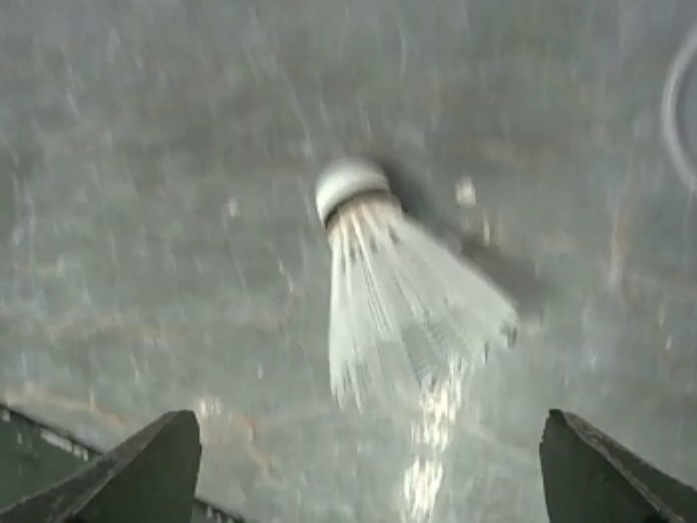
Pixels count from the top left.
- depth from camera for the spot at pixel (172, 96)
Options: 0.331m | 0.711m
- 0.331m
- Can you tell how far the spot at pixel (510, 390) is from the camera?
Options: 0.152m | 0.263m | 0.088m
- 0.263m
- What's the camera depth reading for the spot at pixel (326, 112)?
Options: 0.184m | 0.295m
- 0.295m
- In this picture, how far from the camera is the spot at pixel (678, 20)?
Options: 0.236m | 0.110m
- 0.236m
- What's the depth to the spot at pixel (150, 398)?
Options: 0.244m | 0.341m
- 0.341m
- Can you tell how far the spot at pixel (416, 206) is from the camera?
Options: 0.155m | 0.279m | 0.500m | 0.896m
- 0.279m
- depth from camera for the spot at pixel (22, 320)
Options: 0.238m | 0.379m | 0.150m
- 0.379m
